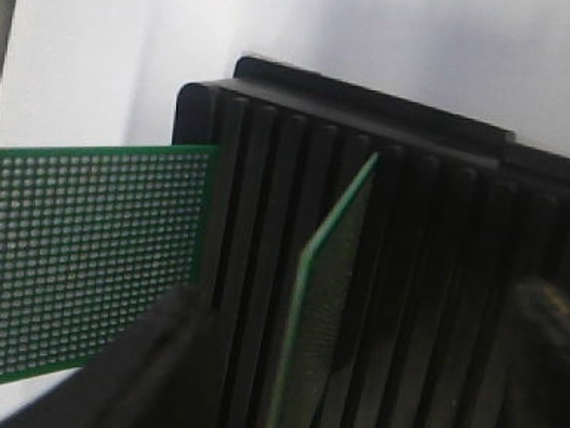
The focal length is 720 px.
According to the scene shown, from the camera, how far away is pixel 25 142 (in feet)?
0.955

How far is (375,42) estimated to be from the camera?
211 millimetres

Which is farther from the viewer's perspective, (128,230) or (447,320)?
(128,230)

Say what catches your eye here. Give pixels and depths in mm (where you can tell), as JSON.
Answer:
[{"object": "black slotted rack", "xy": [498, 271], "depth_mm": 163}, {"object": "green circuit board", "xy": [322, 316]}]

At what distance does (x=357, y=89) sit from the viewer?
0.212 meters

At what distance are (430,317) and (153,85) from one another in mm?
136

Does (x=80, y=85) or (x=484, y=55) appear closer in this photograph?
(x=484, y=55)

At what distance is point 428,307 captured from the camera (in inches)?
6.79

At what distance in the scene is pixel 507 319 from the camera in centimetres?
16.3

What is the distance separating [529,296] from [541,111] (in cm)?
9.6

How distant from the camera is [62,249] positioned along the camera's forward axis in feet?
0.600

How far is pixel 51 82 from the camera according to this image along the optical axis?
0.282 metres

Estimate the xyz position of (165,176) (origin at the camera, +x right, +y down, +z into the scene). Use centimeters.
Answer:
(-3.1, -1.0, 19.3)

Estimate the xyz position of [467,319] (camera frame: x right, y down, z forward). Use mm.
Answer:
(42, 24, 168)

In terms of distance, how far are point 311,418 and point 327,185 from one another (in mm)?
56

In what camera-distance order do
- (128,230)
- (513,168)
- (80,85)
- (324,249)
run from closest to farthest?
(324,249), (513,168), (128,230), (80,85)

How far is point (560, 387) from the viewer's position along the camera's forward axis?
3.67 inches

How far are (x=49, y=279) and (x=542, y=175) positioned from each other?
120mm
